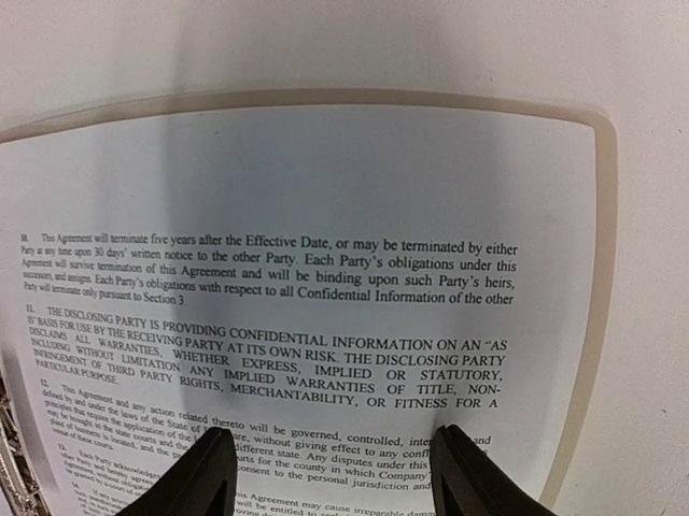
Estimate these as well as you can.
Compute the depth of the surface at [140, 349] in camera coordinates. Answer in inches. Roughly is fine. 4 inches
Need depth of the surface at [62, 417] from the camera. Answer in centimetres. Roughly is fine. 11 centimetres
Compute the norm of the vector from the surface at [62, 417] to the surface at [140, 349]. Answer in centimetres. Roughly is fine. 6 centimetres
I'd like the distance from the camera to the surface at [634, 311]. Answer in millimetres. 93 millimetres
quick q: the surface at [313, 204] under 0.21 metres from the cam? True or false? True
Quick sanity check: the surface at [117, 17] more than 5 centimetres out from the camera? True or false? True
